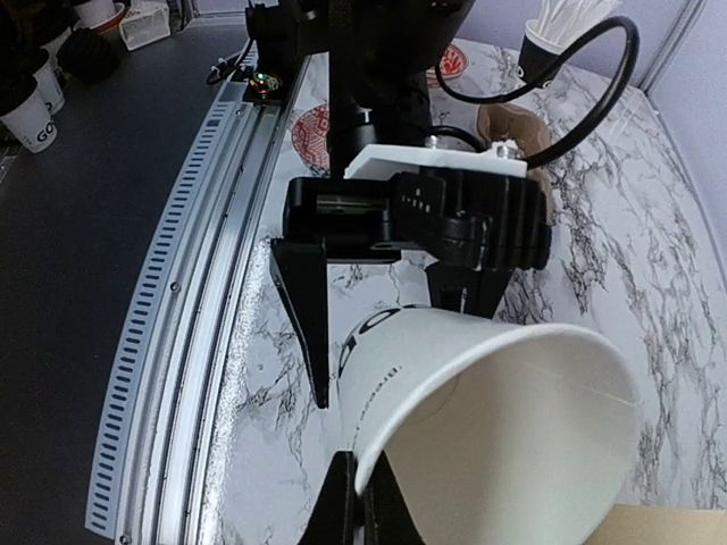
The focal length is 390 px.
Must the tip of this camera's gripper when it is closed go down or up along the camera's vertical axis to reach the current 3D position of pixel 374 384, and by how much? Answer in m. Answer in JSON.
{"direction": "up", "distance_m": 0.021}

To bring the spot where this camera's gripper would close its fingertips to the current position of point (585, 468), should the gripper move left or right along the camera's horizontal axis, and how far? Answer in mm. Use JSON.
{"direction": "right", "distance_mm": 75}

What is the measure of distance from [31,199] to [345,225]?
55.9cm

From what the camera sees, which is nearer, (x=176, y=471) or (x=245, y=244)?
(x=176, y=471)

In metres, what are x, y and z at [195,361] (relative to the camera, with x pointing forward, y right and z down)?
(0.362, -0.158, 0.091)

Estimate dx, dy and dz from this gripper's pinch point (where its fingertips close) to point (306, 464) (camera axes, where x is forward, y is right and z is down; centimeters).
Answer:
(22.9, -4.5, 12.4)

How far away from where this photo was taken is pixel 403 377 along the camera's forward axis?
0.089 m

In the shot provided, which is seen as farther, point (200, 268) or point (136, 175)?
point (136, 175)

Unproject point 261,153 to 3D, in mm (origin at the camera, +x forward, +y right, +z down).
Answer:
(484, -120, -150)

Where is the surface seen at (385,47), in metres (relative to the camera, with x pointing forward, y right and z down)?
(0.150, 0.013, -0.096)

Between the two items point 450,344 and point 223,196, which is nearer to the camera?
point 450,344

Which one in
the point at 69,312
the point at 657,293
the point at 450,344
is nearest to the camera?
the point at 450,344

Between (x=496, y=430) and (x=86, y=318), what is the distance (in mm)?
432

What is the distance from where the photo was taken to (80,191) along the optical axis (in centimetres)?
45.4

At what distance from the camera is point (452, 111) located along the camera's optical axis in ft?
1.767

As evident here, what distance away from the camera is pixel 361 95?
181mm

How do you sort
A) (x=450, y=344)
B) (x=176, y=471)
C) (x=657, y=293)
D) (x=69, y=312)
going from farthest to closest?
(x=657, y=293), (x=69, y=312), (x=176, y=471), (x=450, y=344)

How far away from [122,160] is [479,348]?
0.566 m

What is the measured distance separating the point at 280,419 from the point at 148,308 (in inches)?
7.40

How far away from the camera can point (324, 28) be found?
0.194 meters

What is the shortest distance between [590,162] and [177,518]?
69.9 centimetres

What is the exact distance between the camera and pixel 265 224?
1.427ft

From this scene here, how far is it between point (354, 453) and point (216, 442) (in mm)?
298

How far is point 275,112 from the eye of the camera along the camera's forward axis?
52.2 cm

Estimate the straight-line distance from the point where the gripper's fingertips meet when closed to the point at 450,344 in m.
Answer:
0.041

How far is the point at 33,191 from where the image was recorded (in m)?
0.453

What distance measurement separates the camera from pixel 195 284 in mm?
399
